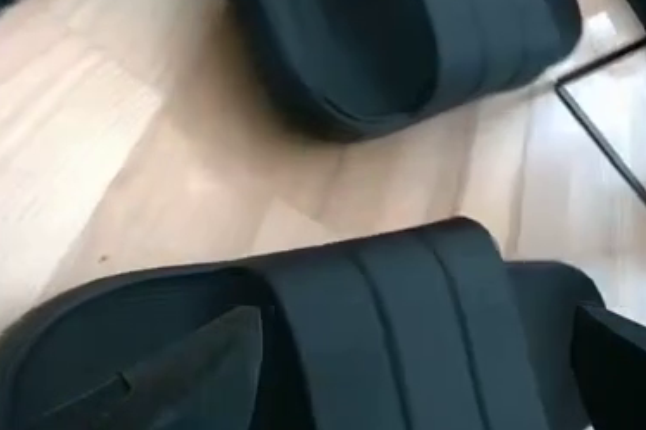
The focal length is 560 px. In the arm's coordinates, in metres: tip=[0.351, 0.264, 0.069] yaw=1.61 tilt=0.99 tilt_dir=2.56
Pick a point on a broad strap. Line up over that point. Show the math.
Broad strap: at (403, 360)
Where the gripper would land: (321, 348)
Gap right in the picture ≈ 0.023 m
Gap up in the picture ≈ 0.000 m
Picture right, in the arm's axes = (cos(yaw), sin(yaw)) = (cos(1.61), sin(1.61)) = (-0.039, 0.999)
Picture up, in the arm's axes = (-sin(yaw), cos(yaw)) = (-0.999, -0.039)
Move = gap right × picture right + gap up × picture up = 0.023 × (-0.039, 0.999) + 0.000 × (-0.999, -0.039) = (-0.001, 0.023) m
Goal = tip + move = (0.351, 0.264) + (-0.001, 0.023) = (0.350, 0.287) m
Length of the move = √((-0.001)² + 0.023²) = 0.023 m
Lined up before the move (within 0.02 m)? 0.023 ≥ 0.02, so no
